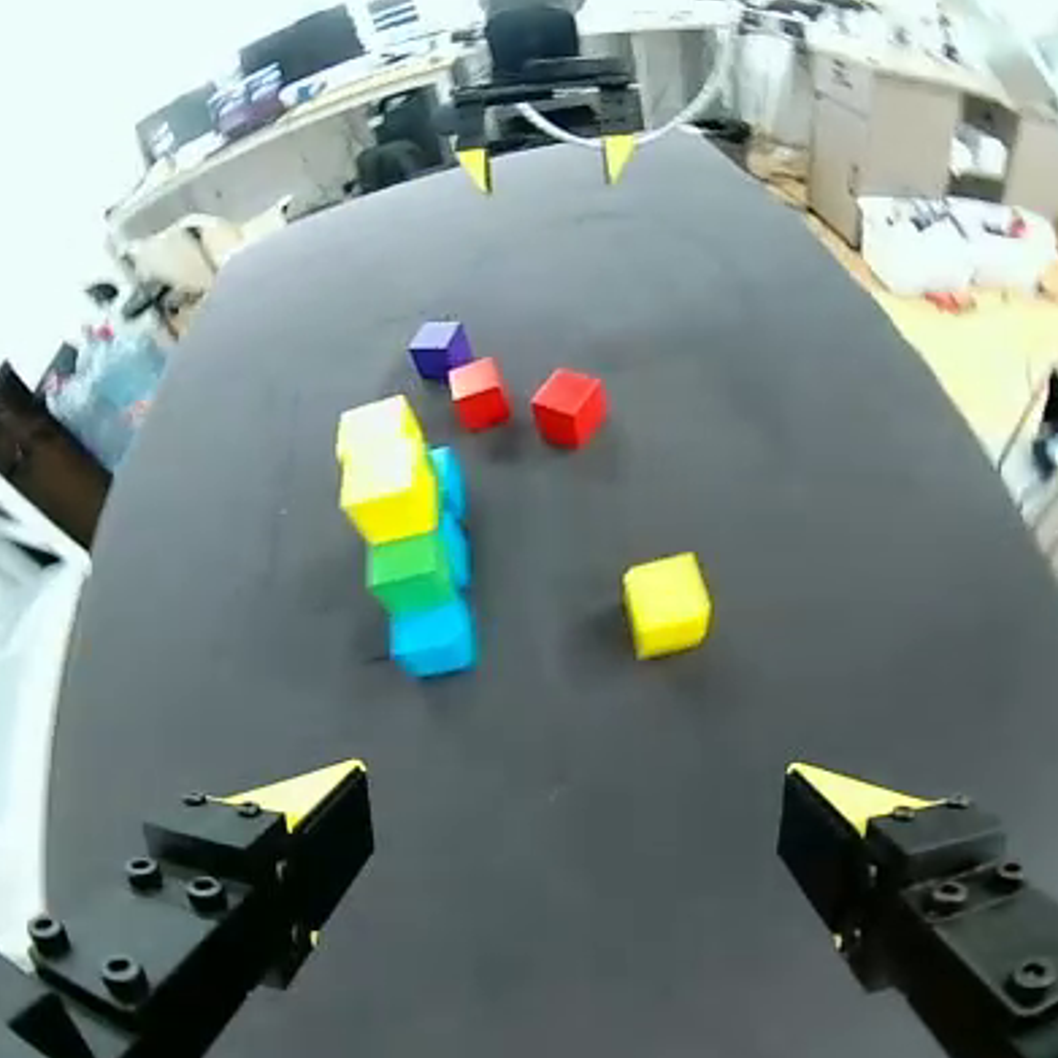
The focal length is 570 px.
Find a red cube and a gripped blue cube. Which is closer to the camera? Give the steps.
Red cube: at (575, 396), depth ≈ 32.2 cm
Gripped blue cube: at (428, 639), depth ≈ 25.4 cm
Comparison: 25.4 < 32.2
Closer: gripped blue cube
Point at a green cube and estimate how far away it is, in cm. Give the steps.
Position in the image: (412, 566)
Edge pixels: (369, 583), (449, 566)
Apparent size = √((449 − 369)² + (583 − 566)²) = 82 px
True size ≈ 3.6 cm
Distance = focal length × true size / apparent size = 570 × 3.6 / 82 = 25.0 cm
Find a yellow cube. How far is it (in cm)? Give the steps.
Position in the image: (664, 591)
Edge pixels: (656, 560), (679, 649)
Apparent size = √((679 − 656)² + (649 − 560)²) = 92 px
True size ≈ 4.3 cm
Distance = focal length × true size / apparent size = 570 × 4.3 / 92 = 26.6 cm
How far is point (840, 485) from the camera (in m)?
0.30
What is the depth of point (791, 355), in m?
0.36
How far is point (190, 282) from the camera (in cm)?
152.3
